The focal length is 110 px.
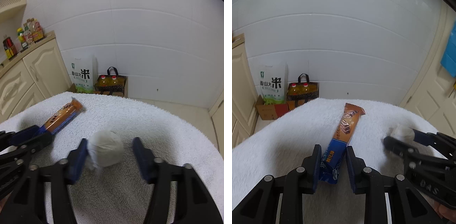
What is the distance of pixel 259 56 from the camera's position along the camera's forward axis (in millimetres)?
525

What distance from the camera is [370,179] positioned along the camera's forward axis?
0.064 meters

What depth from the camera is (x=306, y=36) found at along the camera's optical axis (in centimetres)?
52.8

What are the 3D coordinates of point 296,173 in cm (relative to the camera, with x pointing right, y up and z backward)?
(-3.3, -4.4, -6.4)

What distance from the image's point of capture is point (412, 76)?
876 millimetres

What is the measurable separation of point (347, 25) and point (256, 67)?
2.330 ft

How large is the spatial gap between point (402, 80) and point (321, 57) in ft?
2.481

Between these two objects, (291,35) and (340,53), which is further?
(340,53)

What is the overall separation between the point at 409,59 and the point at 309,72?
828 mm

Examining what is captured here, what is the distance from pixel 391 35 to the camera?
57.0cm

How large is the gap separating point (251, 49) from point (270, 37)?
0.179 meters

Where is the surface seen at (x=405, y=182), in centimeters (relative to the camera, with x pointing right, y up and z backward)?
(4.5, -4.9, -5.7)

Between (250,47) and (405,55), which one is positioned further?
(405,55)

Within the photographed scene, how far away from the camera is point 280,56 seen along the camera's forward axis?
590 millimetres

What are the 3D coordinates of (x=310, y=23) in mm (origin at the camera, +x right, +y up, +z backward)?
(-178, 521, -465)

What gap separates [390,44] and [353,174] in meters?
0.839

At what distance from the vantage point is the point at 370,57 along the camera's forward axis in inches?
28.05

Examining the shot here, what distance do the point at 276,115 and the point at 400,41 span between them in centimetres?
112.5

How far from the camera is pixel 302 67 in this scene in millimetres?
702

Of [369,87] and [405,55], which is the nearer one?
[405,55]

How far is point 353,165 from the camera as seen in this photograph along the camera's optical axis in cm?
8.2

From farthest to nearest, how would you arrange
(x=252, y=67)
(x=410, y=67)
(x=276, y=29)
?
(x=410, y=67)
(x=252, y=67)
(x=276, y=29)

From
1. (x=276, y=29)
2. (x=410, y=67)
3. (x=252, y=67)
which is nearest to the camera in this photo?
(x=276, y=29)
